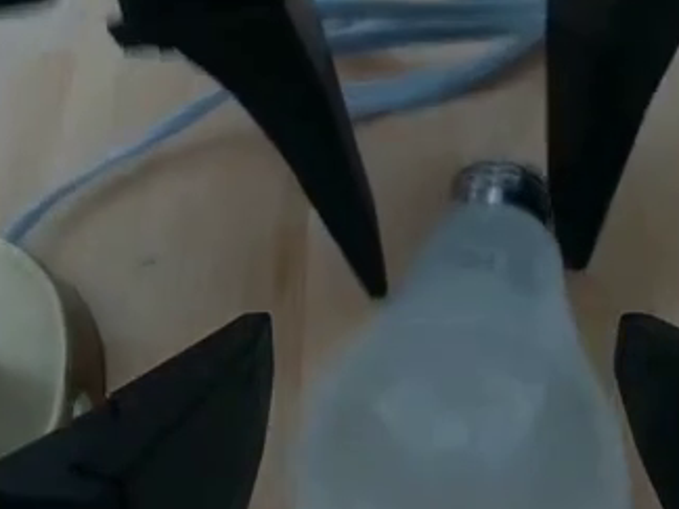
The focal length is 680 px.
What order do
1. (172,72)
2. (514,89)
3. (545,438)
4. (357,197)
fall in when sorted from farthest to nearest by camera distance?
(172,72) > (514,89) > (357,197) > (545,438)

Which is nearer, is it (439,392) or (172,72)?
(439,392)

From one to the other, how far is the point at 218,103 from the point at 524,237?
0.394 ft

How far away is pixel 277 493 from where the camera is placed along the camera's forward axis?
0.16 meters

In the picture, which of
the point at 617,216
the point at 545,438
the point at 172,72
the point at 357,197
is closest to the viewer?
the point at 545,438

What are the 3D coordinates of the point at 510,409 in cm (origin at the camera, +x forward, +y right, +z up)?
(11.6, 3.0, -2.7)

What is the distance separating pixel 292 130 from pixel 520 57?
0.10 m

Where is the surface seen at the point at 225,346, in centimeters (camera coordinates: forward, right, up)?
(9.2, -1.5, -1.2)

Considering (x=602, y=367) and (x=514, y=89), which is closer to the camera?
(x=602, y=367)

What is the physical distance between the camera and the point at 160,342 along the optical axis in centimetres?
18.6

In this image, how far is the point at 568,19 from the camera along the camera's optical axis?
134 millimetres

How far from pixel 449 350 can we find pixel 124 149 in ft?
0.45

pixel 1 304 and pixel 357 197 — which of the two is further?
pixel 1 304

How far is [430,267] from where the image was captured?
139 mm

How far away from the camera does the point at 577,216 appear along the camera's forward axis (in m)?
0.14

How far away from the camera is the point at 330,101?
127 mm

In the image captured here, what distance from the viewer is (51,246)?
20.8cm

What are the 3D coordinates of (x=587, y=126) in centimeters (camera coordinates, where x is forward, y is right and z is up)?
(12.9, 4.9, 2.5)

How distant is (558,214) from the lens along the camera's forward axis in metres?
0.14

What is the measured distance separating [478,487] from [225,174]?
126 millimetres

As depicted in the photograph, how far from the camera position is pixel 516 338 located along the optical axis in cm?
12.2

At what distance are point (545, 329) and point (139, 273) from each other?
0.395ft

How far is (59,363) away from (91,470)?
0.400 ft
